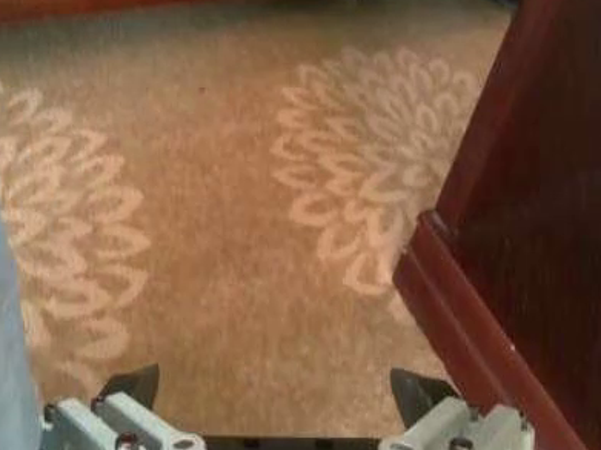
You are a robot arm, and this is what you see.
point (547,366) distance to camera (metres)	0.41
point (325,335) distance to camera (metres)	0.47
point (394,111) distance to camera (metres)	0.72
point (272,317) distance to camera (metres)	0.47
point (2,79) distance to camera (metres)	0.57
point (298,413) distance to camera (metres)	0.42
